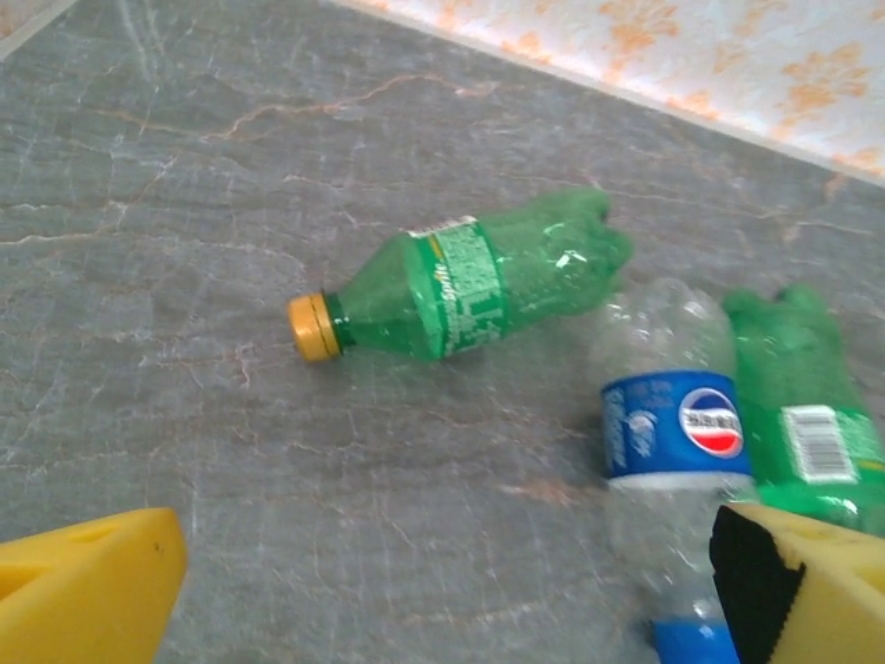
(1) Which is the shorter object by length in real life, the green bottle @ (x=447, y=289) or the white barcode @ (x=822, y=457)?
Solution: the white barcode
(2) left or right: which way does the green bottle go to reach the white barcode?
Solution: right
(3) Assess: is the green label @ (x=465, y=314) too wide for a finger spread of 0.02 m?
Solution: yes
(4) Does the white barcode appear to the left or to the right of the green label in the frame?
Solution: right
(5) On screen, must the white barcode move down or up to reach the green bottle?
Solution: up
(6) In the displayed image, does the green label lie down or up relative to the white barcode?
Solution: up
